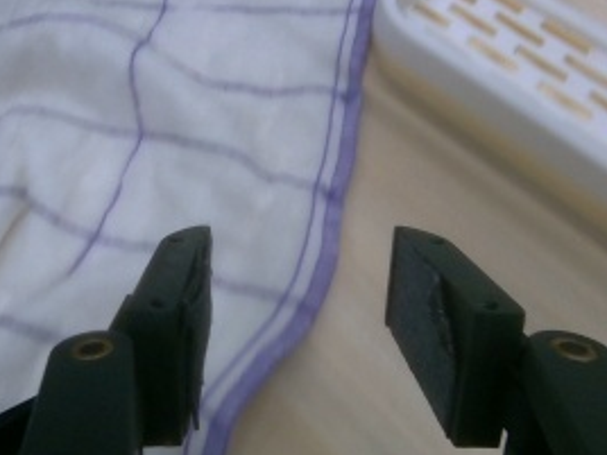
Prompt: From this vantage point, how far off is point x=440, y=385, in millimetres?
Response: 83mm

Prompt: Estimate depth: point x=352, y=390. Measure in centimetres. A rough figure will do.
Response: 16cm

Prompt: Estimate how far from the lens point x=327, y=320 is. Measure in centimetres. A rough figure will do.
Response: 17cm

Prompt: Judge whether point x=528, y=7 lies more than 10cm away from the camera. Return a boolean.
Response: true

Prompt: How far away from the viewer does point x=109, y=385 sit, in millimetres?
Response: 59mm

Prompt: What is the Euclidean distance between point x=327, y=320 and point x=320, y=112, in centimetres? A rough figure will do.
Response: 8cm

